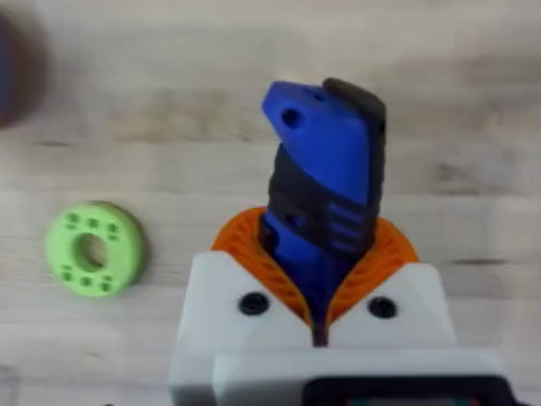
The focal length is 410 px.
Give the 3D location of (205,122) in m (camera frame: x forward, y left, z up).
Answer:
(0.380, 0.058, 0.073)

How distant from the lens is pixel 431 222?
1.168 ft

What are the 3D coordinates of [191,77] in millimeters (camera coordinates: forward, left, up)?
(375, 70, 113)

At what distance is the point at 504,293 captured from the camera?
0.353 metres

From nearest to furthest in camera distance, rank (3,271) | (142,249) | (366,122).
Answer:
(366,122), (142,249), (3,271)

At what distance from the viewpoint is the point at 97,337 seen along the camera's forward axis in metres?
0.438

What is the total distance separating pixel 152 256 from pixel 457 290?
288mm

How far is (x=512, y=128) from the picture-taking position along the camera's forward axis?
0.331 meters

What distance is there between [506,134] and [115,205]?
0.361 m

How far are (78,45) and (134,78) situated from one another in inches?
2.34

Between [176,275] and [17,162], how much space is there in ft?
0.621

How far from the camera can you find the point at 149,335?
426 mm

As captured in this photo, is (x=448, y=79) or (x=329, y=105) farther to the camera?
(x=448, y=79)

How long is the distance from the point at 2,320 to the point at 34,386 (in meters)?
0.077

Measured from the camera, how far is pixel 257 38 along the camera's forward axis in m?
0.358

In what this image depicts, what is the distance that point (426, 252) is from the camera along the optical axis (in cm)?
36.1

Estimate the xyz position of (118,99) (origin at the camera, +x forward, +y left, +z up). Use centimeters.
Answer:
(39.2, 13.8, 9.5)

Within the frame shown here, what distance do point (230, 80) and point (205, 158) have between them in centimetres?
7.4

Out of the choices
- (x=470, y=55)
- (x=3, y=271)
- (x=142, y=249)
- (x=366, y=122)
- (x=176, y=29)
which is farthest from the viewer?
(x=3, y=271)

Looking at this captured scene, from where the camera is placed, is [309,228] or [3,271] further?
[3,271]

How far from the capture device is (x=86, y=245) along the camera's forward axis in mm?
420

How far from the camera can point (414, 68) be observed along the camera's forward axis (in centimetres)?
33.7

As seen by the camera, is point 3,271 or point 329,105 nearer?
point 329,105
